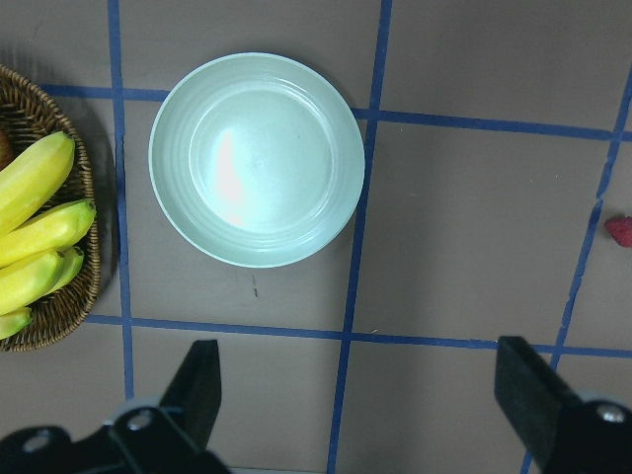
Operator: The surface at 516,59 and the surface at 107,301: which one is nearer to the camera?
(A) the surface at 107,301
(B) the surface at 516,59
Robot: (B) the surface at 516,59
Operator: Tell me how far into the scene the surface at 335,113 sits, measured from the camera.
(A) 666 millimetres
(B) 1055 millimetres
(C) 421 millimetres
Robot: (C) 421 millimetres
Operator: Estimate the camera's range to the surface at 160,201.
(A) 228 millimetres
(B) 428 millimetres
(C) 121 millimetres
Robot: (B) 428 millimetres
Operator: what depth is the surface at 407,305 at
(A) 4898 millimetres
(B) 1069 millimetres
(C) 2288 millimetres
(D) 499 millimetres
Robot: (D) 499 millimetres
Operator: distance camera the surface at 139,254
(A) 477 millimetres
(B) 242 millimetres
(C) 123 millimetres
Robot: (A) 477 millimetres
